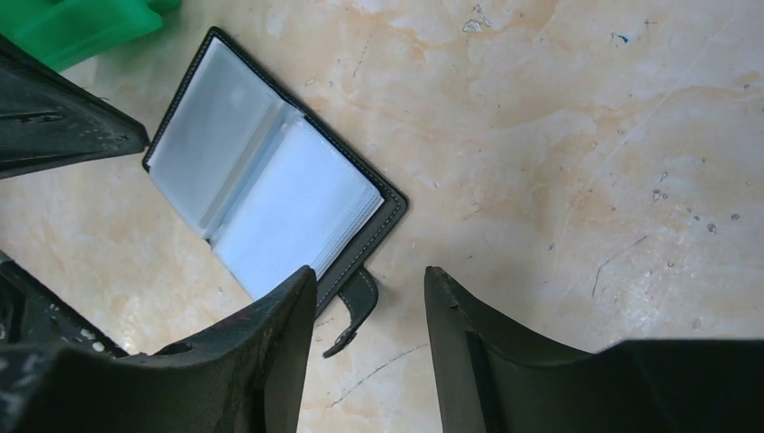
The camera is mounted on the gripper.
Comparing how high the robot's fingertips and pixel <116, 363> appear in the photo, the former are higher.
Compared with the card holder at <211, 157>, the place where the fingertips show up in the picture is lower.
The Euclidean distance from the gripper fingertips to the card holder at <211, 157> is 13 centimeters.
